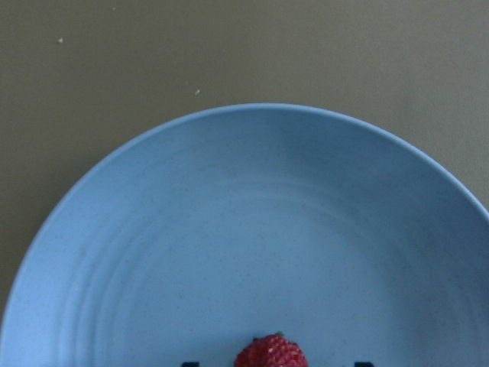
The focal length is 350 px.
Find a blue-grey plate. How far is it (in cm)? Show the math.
Position in the image: (240, 223)
Edges: (244, 105), (244, 345)
Size in pixels = 345 − 105 = 240 px
Actual size ≈ 11.2 cm
Distance from the camera = focal length × actual size ÷ size in pixels = 350 × 11.2 ÷ 240 = 16.3 cm
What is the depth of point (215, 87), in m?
0.19
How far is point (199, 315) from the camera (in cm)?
17.0
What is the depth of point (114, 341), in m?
0.17
